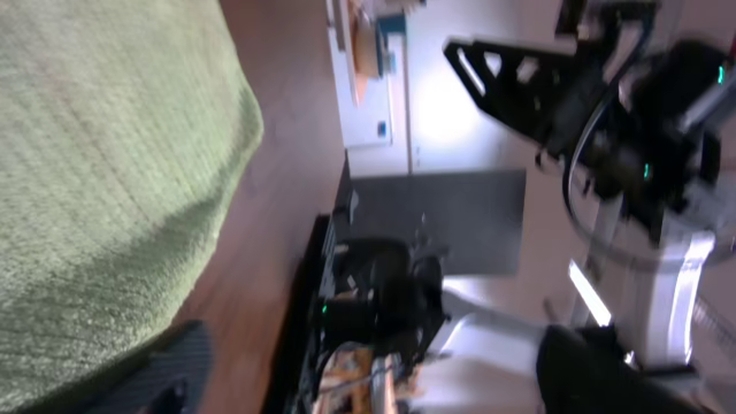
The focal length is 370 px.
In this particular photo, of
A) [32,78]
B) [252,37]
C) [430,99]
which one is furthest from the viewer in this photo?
[430,99]

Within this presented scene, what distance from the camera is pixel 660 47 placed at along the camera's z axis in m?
0.295

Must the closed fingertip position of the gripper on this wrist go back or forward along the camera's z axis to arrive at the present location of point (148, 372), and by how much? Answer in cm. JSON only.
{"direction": "back", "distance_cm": 2.5}

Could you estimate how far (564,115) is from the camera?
28.1 cm

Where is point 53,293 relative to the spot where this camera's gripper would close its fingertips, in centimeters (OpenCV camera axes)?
(-11.9, -0.1, 4.4)

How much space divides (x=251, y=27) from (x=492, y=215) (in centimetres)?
359.6

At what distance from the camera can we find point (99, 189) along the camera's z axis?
172 mm

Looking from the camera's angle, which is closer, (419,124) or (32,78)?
(32,78)

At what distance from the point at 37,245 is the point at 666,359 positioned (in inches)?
22.29

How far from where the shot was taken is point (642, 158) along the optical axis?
0.316 m

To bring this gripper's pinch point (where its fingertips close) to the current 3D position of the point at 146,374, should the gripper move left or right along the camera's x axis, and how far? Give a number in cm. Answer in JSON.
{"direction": "left", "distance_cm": 4.1}

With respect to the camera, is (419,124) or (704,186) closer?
(704,186)

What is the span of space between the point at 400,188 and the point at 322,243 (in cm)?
313.2

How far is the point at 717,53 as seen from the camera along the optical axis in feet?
0.908

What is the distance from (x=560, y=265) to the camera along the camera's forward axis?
394.2 cm

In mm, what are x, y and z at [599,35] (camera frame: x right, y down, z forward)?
(177, -133, 285)

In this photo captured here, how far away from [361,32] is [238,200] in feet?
3.309

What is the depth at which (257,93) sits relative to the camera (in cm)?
38.4

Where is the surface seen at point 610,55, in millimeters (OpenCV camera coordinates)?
(186, -117, 286)

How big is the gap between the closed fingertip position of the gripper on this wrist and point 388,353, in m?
0.359

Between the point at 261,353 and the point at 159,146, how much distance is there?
217mm

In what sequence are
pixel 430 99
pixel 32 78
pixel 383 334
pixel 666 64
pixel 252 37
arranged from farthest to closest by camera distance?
pixel 430 99 > pixel 383 334 > pixel 252 37 > pixel 666 64 > pixel 32 78

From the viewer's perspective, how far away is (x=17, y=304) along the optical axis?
12.9 centimetres

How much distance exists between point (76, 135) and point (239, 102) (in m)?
0.191

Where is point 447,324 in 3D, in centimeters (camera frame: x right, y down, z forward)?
(9.0, 13.5, 43.0)

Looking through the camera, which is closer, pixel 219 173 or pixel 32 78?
pixel 32 78

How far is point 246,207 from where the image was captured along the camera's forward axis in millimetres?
339
